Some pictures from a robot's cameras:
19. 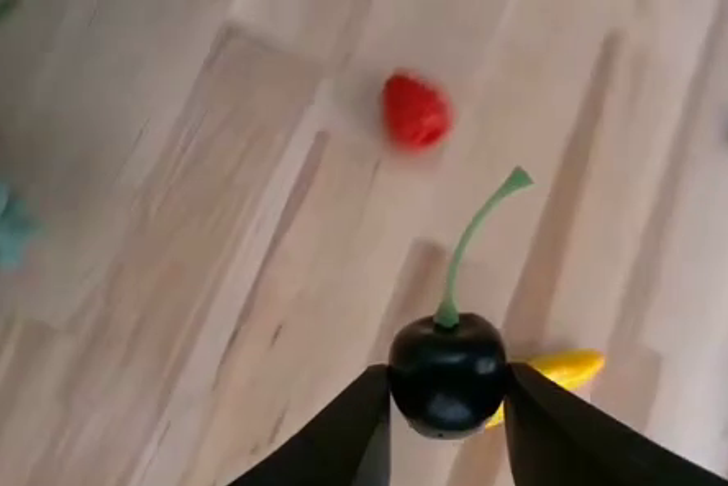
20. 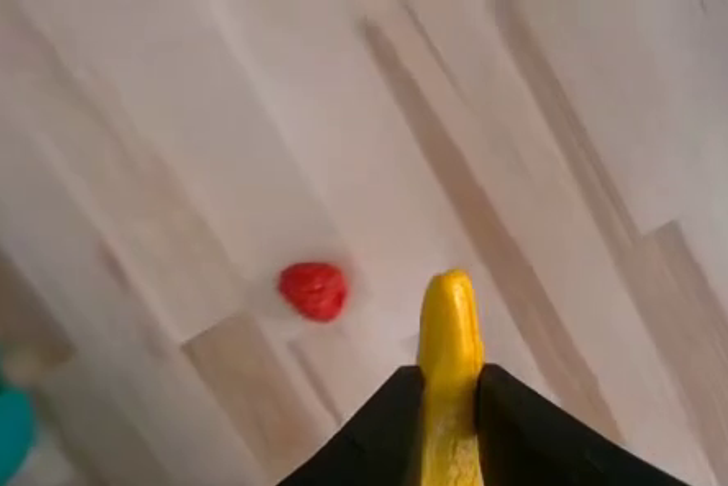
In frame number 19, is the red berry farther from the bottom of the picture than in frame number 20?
yes
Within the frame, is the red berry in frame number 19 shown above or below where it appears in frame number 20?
above
